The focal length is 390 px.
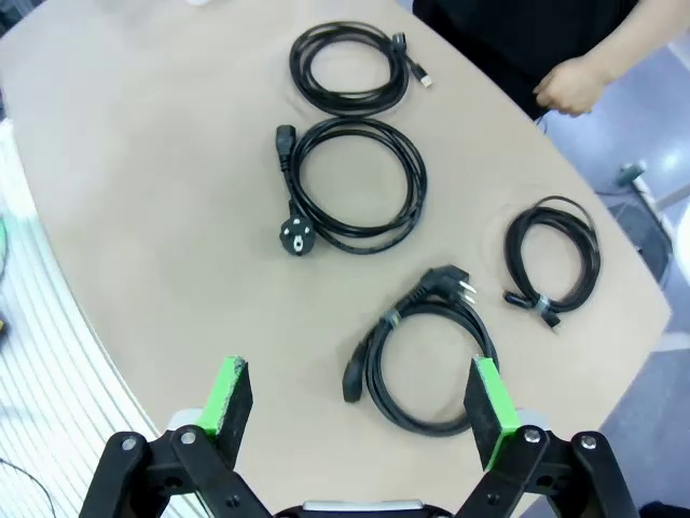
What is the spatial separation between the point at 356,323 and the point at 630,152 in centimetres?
193.2

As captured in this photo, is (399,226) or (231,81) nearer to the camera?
(399,226)

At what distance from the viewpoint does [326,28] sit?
1.571 ft

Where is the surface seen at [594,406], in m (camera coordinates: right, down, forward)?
(0.306, 0.171, 0.392)

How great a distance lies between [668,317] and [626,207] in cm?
128.9

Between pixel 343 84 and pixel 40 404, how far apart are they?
0.692 meters

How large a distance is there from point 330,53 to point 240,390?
0.481 meters

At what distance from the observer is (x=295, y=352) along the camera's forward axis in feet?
1.280

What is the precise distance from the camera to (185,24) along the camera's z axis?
1.569 feet

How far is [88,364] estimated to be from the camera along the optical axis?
0.507m

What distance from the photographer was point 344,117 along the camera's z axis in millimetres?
446

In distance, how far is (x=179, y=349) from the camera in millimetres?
383

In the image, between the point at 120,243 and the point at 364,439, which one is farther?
the point at 120,243

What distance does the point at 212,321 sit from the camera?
0.392m

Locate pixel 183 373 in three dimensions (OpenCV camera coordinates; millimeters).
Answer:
(-172, 112, 378)

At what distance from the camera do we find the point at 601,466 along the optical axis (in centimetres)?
7.4

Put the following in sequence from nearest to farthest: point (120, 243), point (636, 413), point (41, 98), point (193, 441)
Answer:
point (193, 441) → point (120, 243) → point (41, 98) → point (636, 413)

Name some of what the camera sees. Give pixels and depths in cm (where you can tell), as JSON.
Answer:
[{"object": "cables", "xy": [293, 178]}, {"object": "round plug", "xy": [298, 235], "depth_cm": 38.0}, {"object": "angled plug", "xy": [443, 283], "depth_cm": 38.3}, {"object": "small coil", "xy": [516, 260], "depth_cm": 40.8}, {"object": "slim coil", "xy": [300, 68], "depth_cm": 45.6}]
